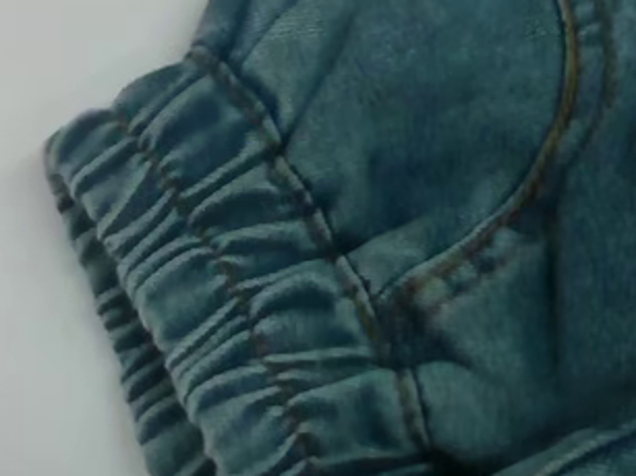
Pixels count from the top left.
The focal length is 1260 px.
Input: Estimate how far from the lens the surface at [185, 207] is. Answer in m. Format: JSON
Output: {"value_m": 0.257}
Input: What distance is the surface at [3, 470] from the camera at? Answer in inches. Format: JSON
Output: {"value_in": 10.0}
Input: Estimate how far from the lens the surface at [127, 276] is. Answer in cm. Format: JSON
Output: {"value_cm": 25.1}
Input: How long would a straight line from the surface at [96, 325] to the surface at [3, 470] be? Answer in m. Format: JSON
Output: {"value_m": 0.035}
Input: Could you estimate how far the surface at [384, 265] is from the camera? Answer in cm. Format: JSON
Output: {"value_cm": 24.9}
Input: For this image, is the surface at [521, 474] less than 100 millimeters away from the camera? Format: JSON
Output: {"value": false}
